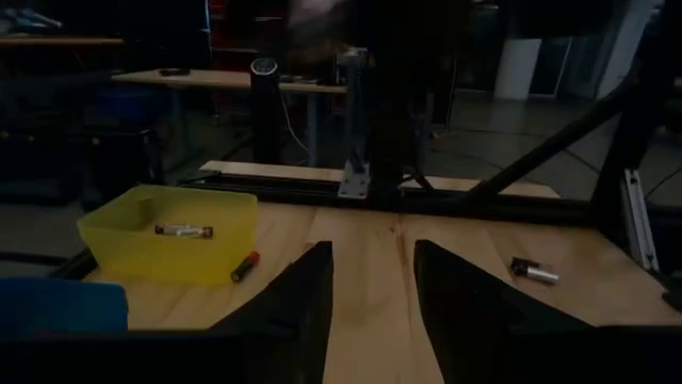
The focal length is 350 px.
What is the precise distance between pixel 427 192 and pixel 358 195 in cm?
13.3

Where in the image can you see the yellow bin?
[183,230]

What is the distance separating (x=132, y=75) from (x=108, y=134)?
1.068 metres

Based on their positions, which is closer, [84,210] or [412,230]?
[412,230]

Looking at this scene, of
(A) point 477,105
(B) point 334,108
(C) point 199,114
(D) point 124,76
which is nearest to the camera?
(D) point 124,76

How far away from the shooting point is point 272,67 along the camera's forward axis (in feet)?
5.087

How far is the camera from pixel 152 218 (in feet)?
1.693

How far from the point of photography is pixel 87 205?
7.399 feet

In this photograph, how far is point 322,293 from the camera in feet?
0.264

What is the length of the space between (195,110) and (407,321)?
4.198m

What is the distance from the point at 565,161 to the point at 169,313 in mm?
4013

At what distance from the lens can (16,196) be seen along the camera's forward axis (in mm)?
2281

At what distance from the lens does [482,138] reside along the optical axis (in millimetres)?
3906

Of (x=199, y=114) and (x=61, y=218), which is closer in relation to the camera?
(x=61, y=218)

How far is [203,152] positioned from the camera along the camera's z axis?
3.230 m

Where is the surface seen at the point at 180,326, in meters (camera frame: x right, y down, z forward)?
(-0.166, 0.134, 0.350)

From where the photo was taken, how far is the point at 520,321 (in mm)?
59

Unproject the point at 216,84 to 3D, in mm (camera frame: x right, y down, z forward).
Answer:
(-1007, -878, 2737)
